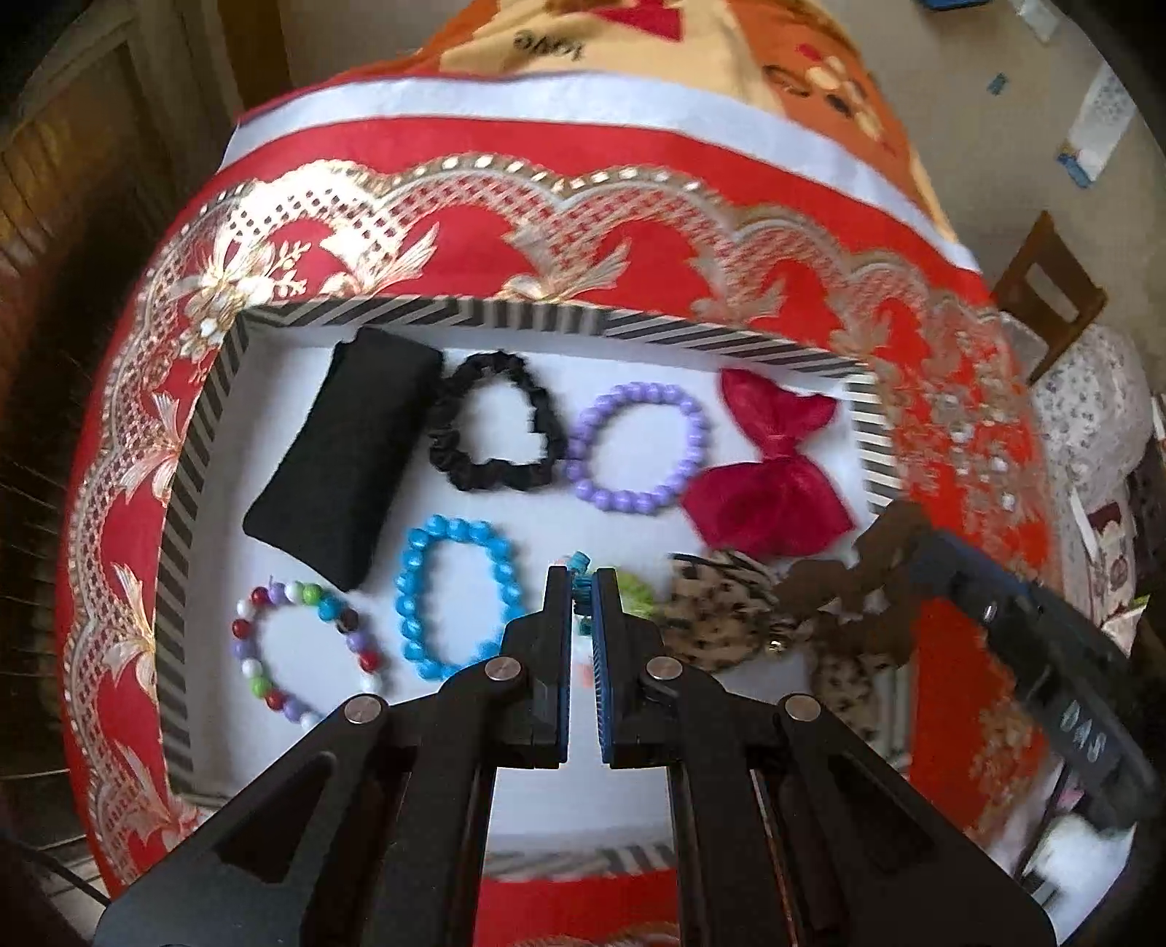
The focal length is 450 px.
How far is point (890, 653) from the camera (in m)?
0.14
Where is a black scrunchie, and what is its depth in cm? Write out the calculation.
Position in the image: (467, 475)
Edge pixels: (428, 420), (560, 421)
Apparent span = sqrt((560 - 428)^2 + (421 - 420)^2) = 132 px
Actual span ≈ 5.7 cm
Distance = focal length * actual span / apparent span = 450 * 5.7 / 132 = 19.4 cm
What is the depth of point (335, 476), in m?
0.15
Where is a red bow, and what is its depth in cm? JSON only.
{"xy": [771, 508], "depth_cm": 18.3}
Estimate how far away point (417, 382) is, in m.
0.18
